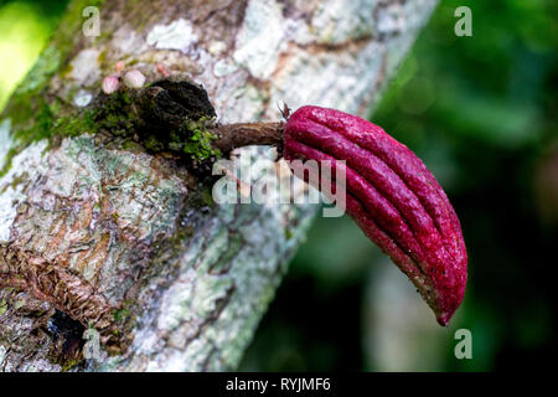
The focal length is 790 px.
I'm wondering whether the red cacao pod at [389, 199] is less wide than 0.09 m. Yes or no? yes
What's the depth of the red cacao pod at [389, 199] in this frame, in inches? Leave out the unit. 16
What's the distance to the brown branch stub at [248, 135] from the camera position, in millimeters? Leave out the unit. 419
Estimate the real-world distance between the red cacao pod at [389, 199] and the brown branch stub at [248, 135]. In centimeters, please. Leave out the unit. 8
